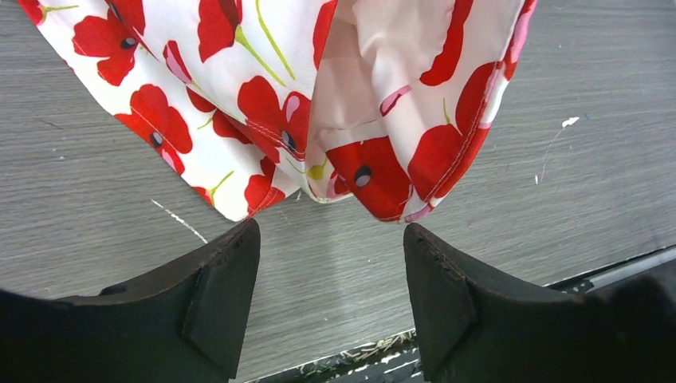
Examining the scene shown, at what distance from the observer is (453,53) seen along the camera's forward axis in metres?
0.115

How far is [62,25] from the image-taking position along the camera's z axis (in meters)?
0.227

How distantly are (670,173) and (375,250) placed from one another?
38.7 centimetres

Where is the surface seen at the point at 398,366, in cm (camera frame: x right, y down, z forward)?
(4.4, 12.6, 24.9)

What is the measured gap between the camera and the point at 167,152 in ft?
0.748

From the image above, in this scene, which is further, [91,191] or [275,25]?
[91,191]

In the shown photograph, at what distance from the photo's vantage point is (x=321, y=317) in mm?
241

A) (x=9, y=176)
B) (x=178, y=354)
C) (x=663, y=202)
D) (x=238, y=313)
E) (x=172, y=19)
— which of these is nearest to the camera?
(x=178, y=354)

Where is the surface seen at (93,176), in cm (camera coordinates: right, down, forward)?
(-15.4, -1.1, 21.6)

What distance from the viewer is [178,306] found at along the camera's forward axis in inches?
2.81

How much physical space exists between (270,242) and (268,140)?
0.092 metres

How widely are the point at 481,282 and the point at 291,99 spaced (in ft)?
0.330

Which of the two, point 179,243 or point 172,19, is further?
point 179,243

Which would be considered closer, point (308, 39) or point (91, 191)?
point (308, 39)

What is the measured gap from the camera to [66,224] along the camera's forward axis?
0.206m

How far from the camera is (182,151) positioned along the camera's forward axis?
8.99 inches

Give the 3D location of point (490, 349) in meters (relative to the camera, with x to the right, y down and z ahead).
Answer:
(0.028, 0.029, 0.063)

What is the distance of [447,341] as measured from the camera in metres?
0.085

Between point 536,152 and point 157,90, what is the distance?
33.7 cm

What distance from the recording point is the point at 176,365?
0.071 meters

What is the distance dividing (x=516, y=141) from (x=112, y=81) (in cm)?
34.3

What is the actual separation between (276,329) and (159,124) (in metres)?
0.159

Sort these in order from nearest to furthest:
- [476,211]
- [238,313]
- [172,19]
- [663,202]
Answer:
[238,313], [172,19], [476,211], [663,202]
